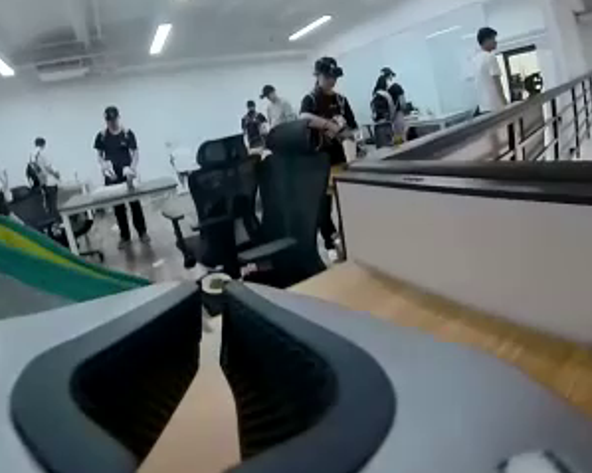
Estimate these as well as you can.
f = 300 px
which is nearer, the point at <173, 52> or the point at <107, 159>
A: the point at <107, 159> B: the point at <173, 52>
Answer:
A
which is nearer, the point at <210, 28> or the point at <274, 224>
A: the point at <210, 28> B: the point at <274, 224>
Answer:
B
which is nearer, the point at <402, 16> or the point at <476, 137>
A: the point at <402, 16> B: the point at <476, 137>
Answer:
B
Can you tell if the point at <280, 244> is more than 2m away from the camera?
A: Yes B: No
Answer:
B
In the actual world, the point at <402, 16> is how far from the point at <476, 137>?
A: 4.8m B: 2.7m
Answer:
A
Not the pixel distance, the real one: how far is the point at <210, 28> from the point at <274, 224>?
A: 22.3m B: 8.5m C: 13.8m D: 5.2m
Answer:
D
